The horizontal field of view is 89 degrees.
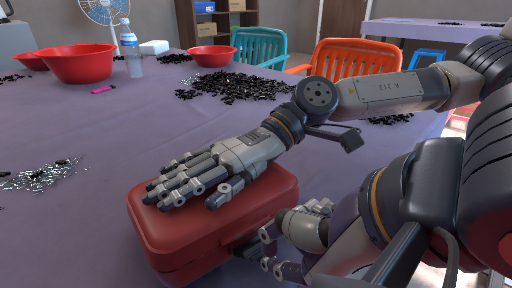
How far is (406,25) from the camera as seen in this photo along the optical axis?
116.41 inches

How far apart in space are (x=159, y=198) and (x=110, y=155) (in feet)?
1.017

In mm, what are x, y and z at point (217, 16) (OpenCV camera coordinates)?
(-538, -1781, 3669)

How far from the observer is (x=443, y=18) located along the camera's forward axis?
3.568 meters

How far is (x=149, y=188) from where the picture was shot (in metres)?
0.324

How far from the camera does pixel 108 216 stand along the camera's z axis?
397mm

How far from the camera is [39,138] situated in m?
0.615

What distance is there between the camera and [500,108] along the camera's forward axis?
0.114m

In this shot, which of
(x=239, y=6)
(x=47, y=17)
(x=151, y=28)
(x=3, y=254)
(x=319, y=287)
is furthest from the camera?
(x=239, y=6)

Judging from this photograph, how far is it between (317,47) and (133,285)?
5.266 feet

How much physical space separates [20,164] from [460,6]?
15.170 ft

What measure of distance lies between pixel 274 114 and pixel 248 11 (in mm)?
3797

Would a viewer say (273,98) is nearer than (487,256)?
No

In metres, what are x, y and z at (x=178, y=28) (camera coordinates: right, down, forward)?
(-1.017, -1.515, 3.446)

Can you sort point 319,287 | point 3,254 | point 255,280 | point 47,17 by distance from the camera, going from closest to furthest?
point 319,287 < point 255,280 < point 3,254 < point 47,17

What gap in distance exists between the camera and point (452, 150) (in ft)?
0.459

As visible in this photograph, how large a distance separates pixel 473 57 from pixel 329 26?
15.357 ft

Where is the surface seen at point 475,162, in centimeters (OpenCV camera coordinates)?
(9.1, 0.8, 10.8)

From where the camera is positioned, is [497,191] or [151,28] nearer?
[497,191]

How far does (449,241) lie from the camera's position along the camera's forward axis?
0.330ft

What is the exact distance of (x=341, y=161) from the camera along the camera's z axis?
525 mm

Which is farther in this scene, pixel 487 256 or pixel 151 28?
pixel 151 28

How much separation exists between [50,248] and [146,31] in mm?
3387
